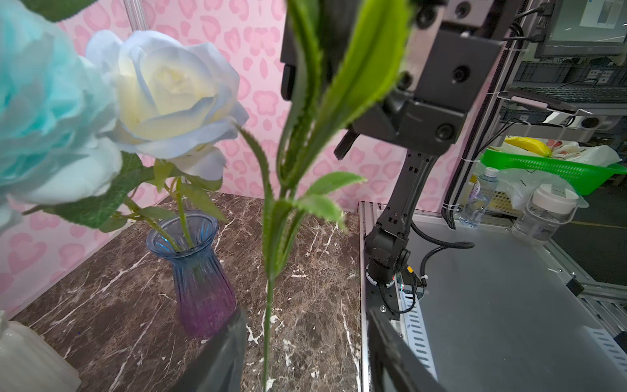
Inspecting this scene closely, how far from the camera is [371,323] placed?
91mm

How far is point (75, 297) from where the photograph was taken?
48.9 cm

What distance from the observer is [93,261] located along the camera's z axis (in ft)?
1.870

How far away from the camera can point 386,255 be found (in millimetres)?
452

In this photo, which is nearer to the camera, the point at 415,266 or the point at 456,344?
the point at 456,344

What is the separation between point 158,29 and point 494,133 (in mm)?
1016

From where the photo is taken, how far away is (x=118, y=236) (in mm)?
646

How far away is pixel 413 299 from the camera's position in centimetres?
48.0

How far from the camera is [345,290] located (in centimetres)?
52.3

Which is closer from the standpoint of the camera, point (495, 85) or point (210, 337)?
point (210, 337)

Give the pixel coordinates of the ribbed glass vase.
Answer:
(200, 271)

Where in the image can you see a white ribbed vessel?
[30,360]

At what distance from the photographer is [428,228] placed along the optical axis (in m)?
0.706

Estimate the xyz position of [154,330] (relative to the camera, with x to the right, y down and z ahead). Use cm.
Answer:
(-30.2, 25.3, 43.6)

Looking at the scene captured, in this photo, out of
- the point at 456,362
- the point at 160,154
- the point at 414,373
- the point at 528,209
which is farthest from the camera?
the point at 528,209

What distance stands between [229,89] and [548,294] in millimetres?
793

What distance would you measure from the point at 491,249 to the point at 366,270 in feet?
1.312

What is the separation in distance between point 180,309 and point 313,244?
0.352m

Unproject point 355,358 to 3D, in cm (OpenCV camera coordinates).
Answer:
(9.2, 28.5, 40.9)
